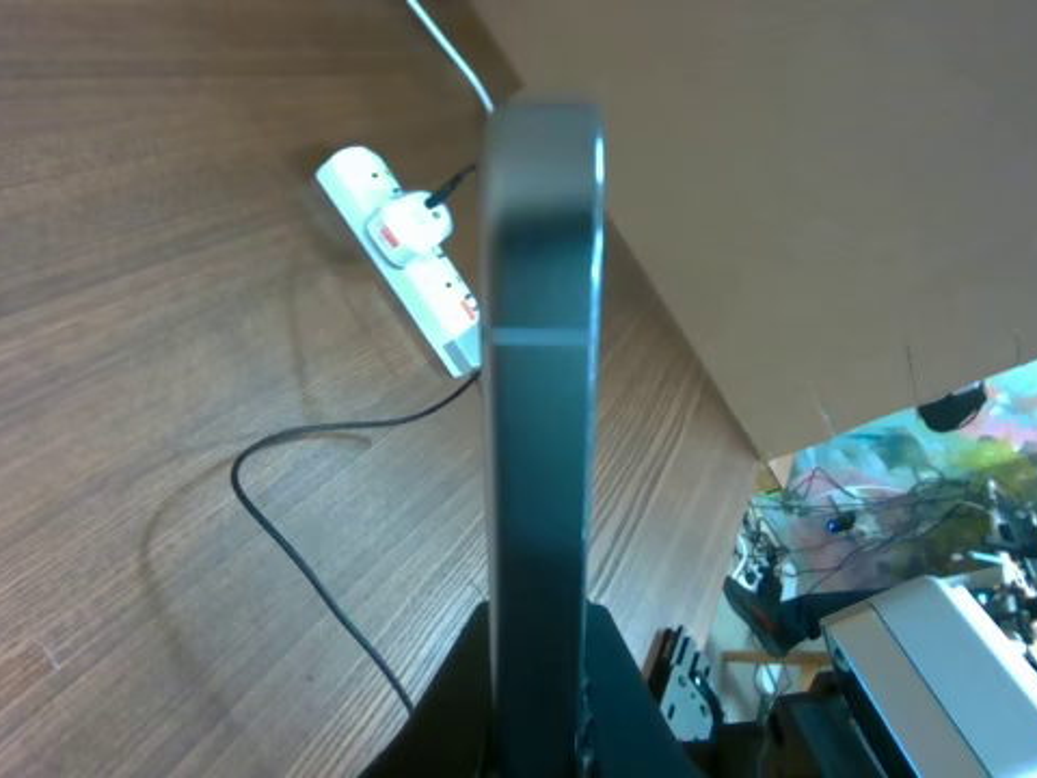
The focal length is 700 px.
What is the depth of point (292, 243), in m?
0.520
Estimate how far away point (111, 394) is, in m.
0.386
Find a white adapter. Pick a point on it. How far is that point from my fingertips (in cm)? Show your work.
Where the fingertips would meet: at (538, 639), depth ~ 9.5 cm
White adapter: at (374, 204), depth ~ 55.6 cm
Forward = object depth - fingertip depth = 55.6 - 9.5 = 46.1 cm
Right of the fingertips ~ -13.5 cm
Down from the fingertips ~ -18.3 cm
Straight-line distance = sqrt(forward**2 + right**2 + down**2) = sqrt(46.1**2 + (-13.5)**2 + (-18.3)**2) = 51.4 cm
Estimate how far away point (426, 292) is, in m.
0.573
